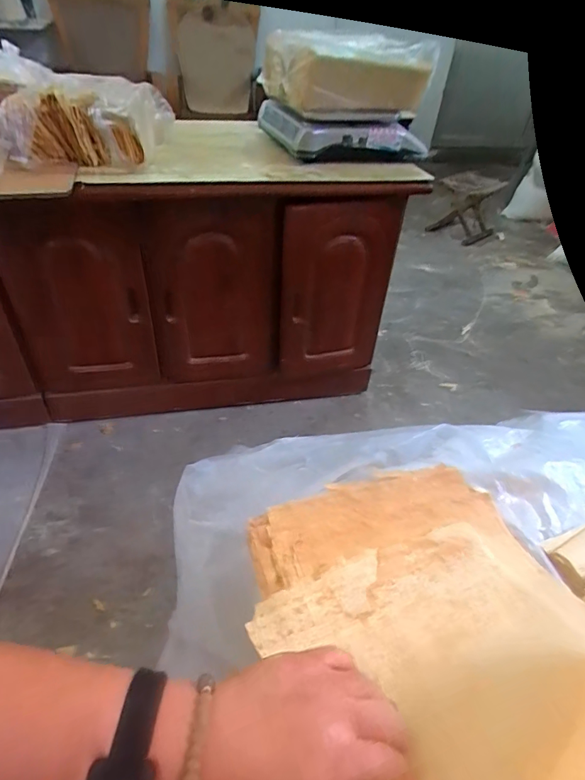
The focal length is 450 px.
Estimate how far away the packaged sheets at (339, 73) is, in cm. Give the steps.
Edge pixels: (262, 67), (432, 78)
True size ≈ 37.6 cm
Apparent size = √((432 - 262)² + (78 - 67)²) = 170 px
Depth = focal length × true size / apparent size = 450 × 37.6 / 170 = 99.5 cm
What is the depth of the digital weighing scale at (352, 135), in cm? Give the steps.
Edge pixels: (257, 124), (427, 154)
True size ≈ 43.7 cm
Apparent size = √((427 - 257)² + (154 - 124)²) = 173 px
Depth = focal length × true size / apparent size = 450 × 43.7 / 173 = 113.7 cm
